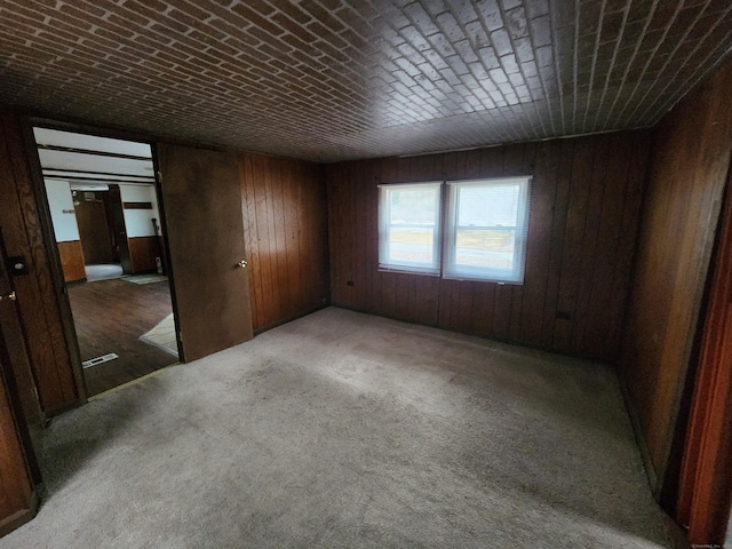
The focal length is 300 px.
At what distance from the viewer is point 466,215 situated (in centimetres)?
373

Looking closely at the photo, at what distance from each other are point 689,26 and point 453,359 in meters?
2.82

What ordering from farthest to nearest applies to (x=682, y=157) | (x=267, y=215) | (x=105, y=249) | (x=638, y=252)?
(x=105, y=249), (x=267, y=215), (x=638, y=252), (x=682, y=157)

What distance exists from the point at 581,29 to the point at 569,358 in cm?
308

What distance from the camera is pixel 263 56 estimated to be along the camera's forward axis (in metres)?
1.47

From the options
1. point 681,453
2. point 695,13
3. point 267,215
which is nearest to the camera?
point 695,13

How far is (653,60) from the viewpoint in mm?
1497

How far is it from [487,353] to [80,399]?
3.84m

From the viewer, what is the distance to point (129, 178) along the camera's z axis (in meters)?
6.70

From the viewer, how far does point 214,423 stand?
2289 mm

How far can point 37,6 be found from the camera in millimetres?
1077

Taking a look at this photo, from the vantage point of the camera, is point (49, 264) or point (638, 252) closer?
point (49, 264)

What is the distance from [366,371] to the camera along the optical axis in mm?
3041

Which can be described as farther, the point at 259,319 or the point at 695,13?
the point at 259,319

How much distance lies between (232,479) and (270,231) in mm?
2926

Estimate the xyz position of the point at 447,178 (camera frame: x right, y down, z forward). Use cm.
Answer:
(102, -119, 378)

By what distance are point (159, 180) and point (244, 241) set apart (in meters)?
1.05

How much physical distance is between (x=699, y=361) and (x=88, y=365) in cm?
482

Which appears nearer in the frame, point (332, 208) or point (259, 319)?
point (259, 319)

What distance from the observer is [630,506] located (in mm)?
1604

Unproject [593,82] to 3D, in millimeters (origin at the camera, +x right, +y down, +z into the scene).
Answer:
(1341, -1132, 1787)

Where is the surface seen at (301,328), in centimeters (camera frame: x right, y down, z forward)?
(-90, 76, 421)

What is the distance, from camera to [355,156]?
13.5ft
